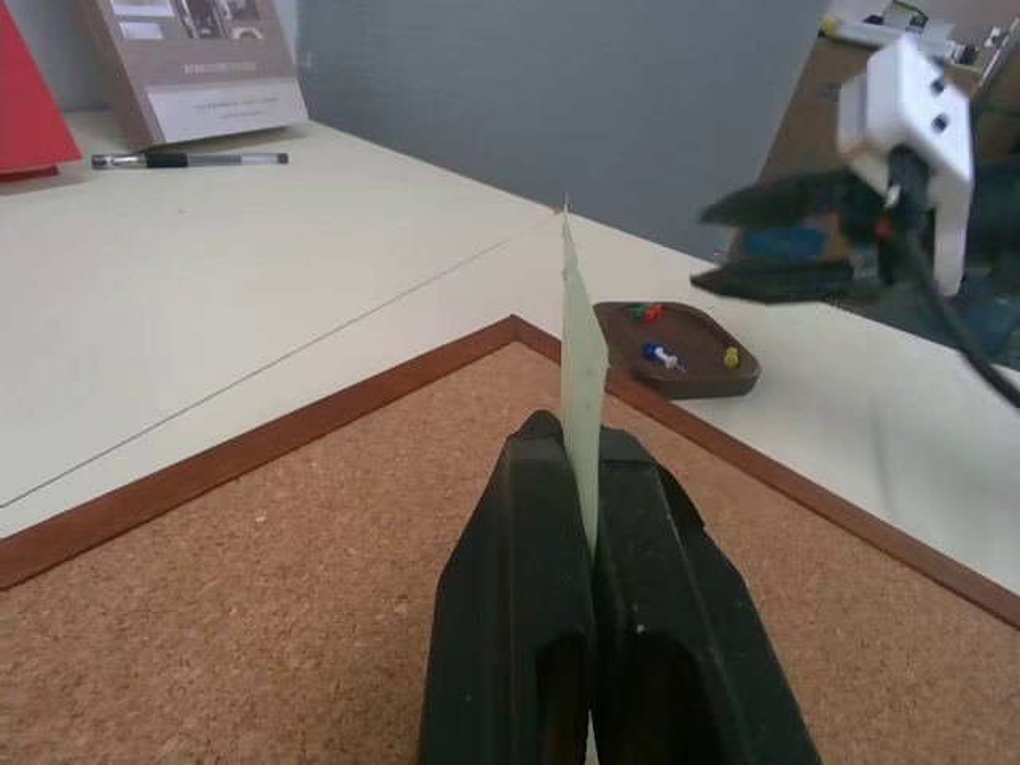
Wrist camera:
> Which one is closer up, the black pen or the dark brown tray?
the dark brown tray
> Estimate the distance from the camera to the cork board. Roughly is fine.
approximately 7 inches
